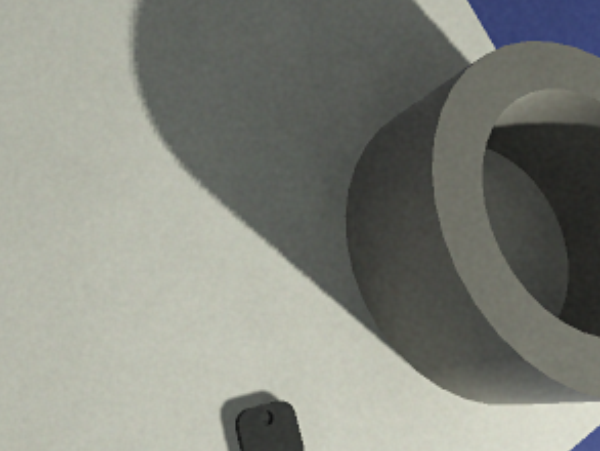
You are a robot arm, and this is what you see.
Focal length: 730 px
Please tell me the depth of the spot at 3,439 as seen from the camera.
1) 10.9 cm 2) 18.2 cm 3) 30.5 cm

2

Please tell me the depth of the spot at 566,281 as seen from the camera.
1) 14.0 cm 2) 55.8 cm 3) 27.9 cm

3

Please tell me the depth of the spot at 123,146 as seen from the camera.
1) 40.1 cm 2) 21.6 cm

2

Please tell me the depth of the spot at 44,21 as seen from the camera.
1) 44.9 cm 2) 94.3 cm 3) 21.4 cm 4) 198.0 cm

3

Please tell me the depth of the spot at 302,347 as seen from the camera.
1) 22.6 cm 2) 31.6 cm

1

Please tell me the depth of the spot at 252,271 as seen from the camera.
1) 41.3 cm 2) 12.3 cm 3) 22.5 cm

3

